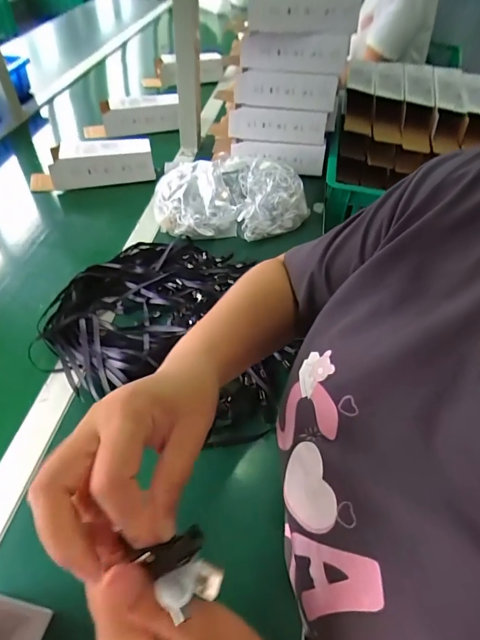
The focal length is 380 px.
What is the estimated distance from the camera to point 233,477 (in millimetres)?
434

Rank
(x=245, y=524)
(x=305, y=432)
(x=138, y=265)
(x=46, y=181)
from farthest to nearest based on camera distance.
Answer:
(x=46, y=181)
(x=138, y=265)
(x=245, y=524)
(x=305, y=432)

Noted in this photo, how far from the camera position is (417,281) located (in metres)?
0.242

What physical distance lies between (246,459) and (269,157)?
0.578 m

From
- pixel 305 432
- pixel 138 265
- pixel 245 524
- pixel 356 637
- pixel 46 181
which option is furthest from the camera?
pixel 46 181

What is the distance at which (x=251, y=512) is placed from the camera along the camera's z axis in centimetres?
42.6

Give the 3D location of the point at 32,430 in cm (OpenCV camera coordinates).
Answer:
(-24.4, 13.0, 44.4)

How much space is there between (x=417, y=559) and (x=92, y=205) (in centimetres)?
75.2

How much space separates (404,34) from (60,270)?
1055mm

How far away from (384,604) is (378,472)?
0.063m

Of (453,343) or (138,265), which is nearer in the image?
(453,343)

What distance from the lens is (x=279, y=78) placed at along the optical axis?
2.262ft

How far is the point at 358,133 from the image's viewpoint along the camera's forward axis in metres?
0.796

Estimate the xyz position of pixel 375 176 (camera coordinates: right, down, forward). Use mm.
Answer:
(302, -320, 840)

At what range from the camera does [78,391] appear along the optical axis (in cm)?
46.1

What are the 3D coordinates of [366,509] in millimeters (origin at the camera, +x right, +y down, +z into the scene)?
(73, 110, 220)

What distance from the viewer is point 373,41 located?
984 millimetres

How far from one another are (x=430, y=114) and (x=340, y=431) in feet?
2.537

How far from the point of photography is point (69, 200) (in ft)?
2.434

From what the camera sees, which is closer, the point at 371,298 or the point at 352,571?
the point at 352,571

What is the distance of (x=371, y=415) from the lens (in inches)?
9.31

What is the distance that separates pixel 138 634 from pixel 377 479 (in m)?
0.145

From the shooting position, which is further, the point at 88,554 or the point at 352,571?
the point at 352,571
